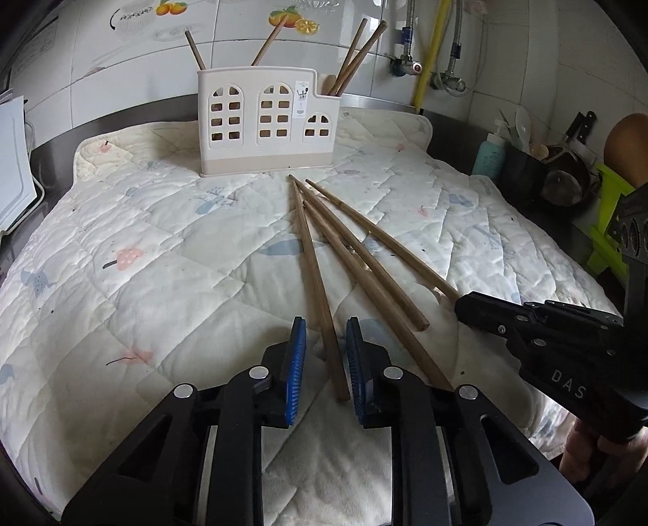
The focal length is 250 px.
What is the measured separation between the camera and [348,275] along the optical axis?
16.6cm

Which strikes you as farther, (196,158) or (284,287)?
(196,158)

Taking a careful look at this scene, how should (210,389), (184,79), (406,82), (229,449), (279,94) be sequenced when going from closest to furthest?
(229,449) < (210,389) < (279,94) < (184,79) < (406,82)

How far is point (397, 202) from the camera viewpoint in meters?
0.272

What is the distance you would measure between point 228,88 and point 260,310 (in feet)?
0.851

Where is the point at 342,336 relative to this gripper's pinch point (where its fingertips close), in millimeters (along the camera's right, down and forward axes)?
(9, 5, -2)

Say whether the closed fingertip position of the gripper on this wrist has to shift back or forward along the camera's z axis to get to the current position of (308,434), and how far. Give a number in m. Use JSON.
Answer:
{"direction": "back", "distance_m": 0.045}

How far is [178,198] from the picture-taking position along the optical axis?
0.752 feet

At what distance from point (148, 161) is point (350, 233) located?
393 millimetres

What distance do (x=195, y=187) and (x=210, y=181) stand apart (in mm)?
21

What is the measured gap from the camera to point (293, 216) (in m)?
0.220

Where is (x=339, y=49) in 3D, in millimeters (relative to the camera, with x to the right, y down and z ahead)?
(25, -426, 363)

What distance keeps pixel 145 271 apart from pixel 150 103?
384 mm

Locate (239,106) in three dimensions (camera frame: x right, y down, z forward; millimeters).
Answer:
(-105, -186, 243)

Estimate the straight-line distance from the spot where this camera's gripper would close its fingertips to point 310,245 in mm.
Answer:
71

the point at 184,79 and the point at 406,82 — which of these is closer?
the point at 184,79

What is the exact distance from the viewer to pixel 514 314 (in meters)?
0.108

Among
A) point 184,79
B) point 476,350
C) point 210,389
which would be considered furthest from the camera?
point 184,79

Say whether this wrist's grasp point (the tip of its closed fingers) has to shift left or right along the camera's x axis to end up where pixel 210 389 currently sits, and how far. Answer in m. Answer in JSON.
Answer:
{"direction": "left", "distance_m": 0.041}

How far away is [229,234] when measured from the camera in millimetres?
188

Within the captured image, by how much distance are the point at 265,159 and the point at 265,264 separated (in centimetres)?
19.5

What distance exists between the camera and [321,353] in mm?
119

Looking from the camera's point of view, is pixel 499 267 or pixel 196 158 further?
pixel 196 158

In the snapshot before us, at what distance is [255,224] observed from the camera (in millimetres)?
203

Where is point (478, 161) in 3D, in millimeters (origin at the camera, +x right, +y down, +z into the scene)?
(351, -233, 467)

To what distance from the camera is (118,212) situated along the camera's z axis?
200 mm

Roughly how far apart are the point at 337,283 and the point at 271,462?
112mm
